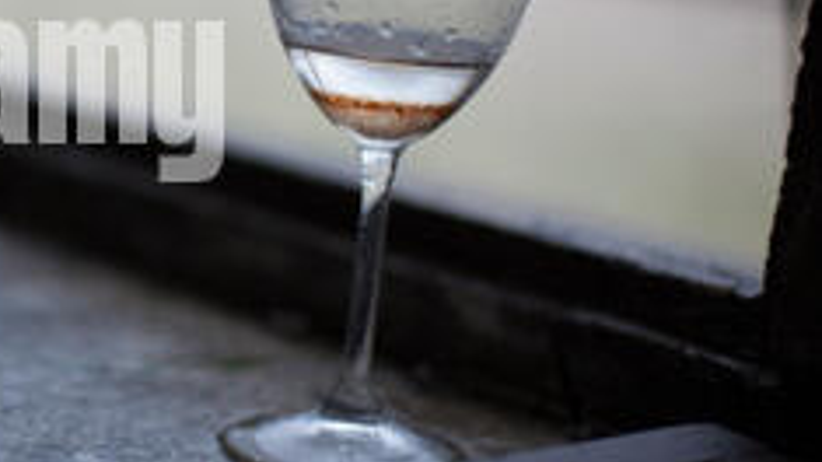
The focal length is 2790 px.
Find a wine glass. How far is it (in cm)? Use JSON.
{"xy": [390, 43], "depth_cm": 69.9}
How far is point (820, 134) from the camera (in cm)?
73.3
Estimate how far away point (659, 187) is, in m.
0.94
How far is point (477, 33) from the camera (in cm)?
69.7
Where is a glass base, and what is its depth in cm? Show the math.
Pixel: (334, 446)
Opposite edges: (222, 442), (459, 453)
Size in the image = sqrt((459 - 222)^2 + (453 - 442)^2) = 237 px
Actual size ≈ 6.4 cm
Distance from the camera = focal length * actual size / size in the image = 2790 * 6.4 / 237 = 75.3 cm
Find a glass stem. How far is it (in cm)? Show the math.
Pixel: (365, 285)
Opposite edges: (351, 414), (379, 148)
Size in the image = sqrt((379 - 351)^2 + (414 - 148)^2) = 267 px
Actual size ≈ 7.1 cm
Distance from the camera = focal length * actual size / size in the image = 2790 * 7.1 / 267 = 74.2 cm
